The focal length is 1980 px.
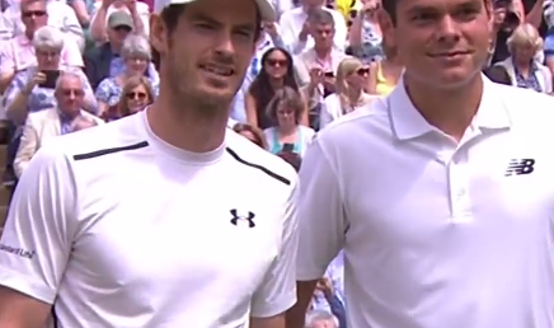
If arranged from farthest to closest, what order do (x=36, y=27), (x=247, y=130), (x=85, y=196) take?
(x=36, y=27) > (x=247, y=130) > (x=85, y=196)

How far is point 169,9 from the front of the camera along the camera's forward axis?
431cm

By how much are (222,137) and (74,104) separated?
882 cm

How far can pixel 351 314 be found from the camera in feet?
14.8

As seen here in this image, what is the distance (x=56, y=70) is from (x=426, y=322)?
31.7 feet

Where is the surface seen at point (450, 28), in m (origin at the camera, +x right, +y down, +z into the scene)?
(0.38, -0.29, 4.29)

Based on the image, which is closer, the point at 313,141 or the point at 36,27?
the point at 313,141

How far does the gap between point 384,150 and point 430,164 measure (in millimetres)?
123

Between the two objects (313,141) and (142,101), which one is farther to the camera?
(142,101)

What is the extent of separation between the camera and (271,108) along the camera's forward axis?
13.4m

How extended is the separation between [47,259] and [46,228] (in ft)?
0.22

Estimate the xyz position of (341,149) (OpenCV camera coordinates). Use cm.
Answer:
(15, -3, 451)

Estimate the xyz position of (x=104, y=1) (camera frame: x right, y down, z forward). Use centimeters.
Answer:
(-128, -120, 1474)

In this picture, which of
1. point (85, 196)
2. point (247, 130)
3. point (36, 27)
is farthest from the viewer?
point (36, 27)

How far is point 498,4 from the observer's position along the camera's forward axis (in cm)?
1575

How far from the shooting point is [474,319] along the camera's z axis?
4258mm

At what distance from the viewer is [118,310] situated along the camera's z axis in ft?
13.7

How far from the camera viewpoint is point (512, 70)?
49.5ft

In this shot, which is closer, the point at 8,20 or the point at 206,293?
the point at 206,293

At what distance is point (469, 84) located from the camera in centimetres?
440

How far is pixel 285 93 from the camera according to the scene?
13.4m

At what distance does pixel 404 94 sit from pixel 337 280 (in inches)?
325

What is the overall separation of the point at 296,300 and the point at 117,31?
9.88 metres
